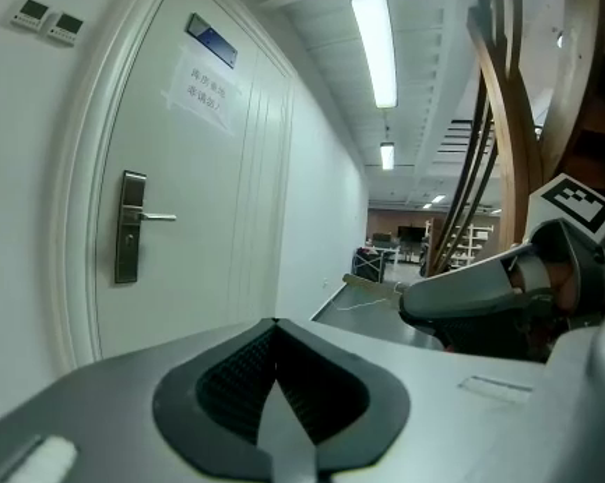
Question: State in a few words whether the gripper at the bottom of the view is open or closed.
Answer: Closed, or nearly so

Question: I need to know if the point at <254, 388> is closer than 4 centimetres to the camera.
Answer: No

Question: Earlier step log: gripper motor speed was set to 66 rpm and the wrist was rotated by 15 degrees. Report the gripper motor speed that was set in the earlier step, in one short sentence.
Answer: The gripper motor speed was set to 66 rpm.

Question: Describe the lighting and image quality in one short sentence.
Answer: The indoor scene is lit by bright ceiling lights, with wide-angle distortion and a slightly soft image.

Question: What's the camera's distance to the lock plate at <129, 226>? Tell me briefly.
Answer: Estimated at 47.7 centimetres.

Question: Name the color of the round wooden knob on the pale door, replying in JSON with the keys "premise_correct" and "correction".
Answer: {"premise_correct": false, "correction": "The door has a metal lever handle on a dark plate, not a round wooden knob."}

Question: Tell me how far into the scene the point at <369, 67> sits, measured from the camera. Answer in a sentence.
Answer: It's roughly 119.0 centimetres from the lens.

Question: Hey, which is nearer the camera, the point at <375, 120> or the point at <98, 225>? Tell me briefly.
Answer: Closer: the point at <98, 225>

